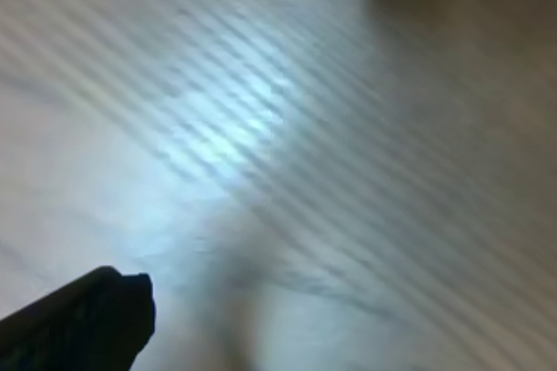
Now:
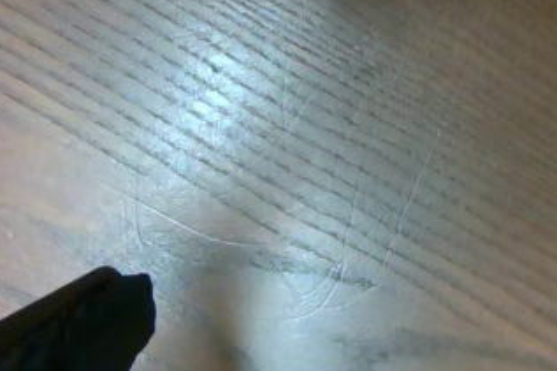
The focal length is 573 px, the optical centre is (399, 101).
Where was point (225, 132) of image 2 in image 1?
[277, 152]
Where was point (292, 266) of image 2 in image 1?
[319, 289]
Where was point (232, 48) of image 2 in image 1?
[297, 73]
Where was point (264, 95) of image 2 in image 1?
[321, 122]
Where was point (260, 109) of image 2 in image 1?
[314, 135]
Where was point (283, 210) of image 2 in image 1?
[319, 234]
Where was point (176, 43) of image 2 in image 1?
[243, 61]
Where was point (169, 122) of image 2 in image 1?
[225, 134]
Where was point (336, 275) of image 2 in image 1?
[360, 303]
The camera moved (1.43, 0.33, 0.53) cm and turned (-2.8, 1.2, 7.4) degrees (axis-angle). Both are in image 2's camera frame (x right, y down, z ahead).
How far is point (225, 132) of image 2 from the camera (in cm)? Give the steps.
In image 1: (277, 152)
Lens distortion: small
With the camera's turn undone = (277, 152) rotated by (2.8, -1.2, -7.4) degrees = (271, 140)
Disparity in x = 271 - 225 = 46 px
Pixels from centre = 271 - 399 = -128 px
Depth = (focal length * move right - pixels from centre * move ahead) / disparity = (573 * 1.43 - (-128) * 0.53) / 46 = (819.39 - (-67.84)) / 46 = 887.23 / 46 = 19.3 cm
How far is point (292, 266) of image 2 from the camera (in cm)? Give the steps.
In image 1: (319, 289)
Lens distortion: small
With the camera's turn undone = (319, 289) rotated by (2.8, -1.2, -7.4) degrees = (331, 268)
Disparity in x = 331 - 292 = 39 px
Pixels from centre = 331 - 399 = -68 px
Depth = (focal length * move right - pixels from centre * move ahead) / disparity = (573 * 1.43 - (-68) * 0.53) / 39 = (819.39 - (-36.04)) / 39 = 855.43 / 39 = 21.9 cm
